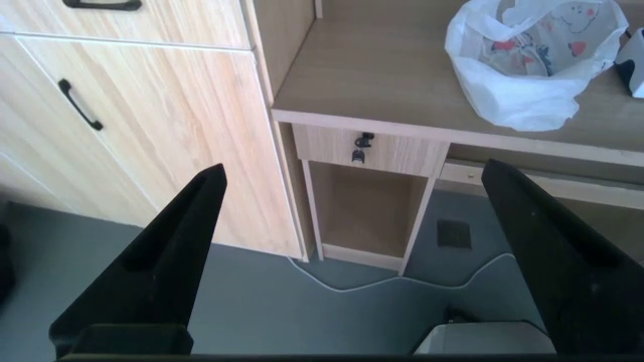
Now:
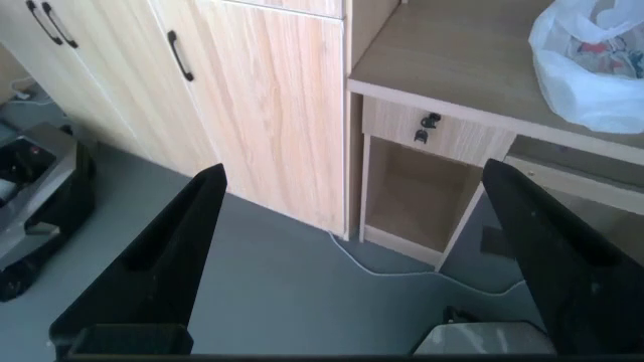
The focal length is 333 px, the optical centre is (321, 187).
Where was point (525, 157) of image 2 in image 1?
[462, 161]
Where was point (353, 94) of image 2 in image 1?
[281, 123]
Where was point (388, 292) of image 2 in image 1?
[357, 307]
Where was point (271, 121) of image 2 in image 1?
[200, 160]
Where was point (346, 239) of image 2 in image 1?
[306, 261]
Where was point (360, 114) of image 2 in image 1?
[292, 141]
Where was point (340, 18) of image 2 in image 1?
[249, 49]
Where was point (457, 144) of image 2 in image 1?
[395, 158]
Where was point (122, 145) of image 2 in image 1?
[39, 203]
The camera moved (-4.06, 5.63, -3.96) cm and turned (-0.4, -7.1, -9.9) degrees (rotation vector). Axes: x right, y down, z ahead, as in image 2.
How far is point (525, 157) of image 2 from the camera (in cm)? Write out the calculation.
Same point in image 1: (462, 161)
Lens distortion: small
Corrected for the turn = (462, 161) rotated by (0.4, 7.1, 9.9) degrees = (516, 187)
Disparity in y = 187 − 157 = 30 px
Pixels from centre = 187 − 187 = 0 px
Depth = (focal length × move down − pixels from centre × move ahead) / disparity = (333 × 5.63 − 0 × (-3.96)) / 30 = (1874.79 − 0) / 30 = 1874.79 / 30 = 62.5 cm
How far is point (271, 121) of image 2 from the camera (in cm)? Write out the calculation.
Same point in image 1: (200, 160)
Lens distortion: small
Corrected for the turn = (200, 160) rotated by (0.4, 7.1, 9.9) degrees = (251, 142)
Disparity in y = 142 − 121 = 21 px
Pixels from centre = 142 − 187 = -45 px
Depth = (focal length × move down − pixels from centre × move ahead) / disparity = (333 × 5.63 − (-45) × (-3.96)) / 21 = (1874.79 − 178.2) / 21 = 1696.59 / 21 = 80.8 cm
